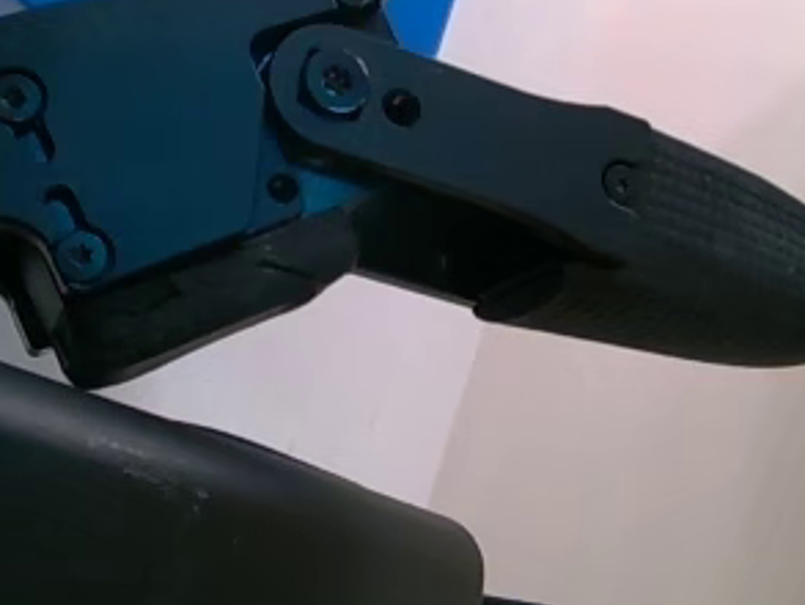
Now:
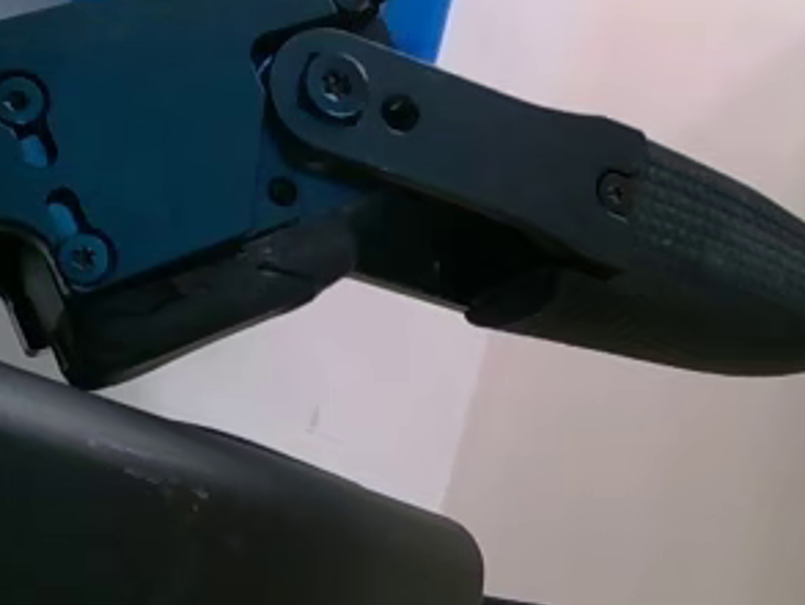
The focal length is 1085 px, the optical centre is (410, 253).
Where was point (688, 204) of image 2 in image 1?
on the gripper
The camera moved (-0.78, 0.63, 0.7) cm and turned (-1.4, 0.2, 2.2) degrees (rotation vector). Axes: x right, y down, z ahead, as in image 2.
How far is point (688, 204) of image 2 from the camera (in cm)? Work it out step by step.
Match in image 1: it moves with the camera, so can't triangulate
Estimated depth: about 9.4 cm
